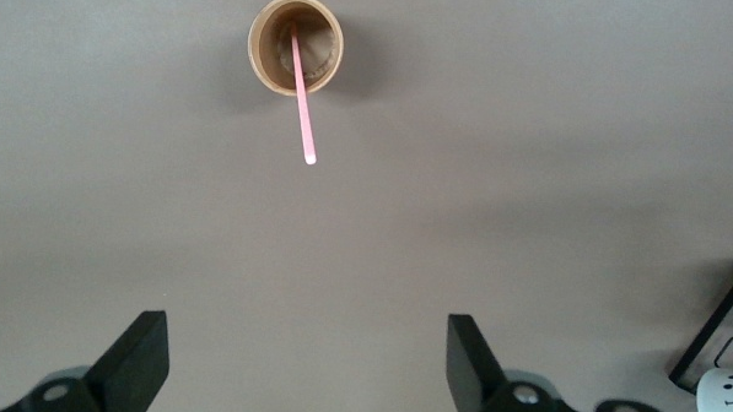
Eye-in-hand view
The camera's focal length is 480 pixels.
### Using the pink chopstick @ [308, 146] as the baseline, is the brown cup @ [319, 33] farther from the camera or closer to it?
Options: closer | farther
farther

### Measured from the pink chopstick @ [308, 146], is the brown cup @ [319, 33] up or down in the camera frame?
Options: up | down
up

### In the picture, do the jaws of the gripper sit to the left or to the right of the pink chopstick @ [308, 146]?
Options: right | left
right

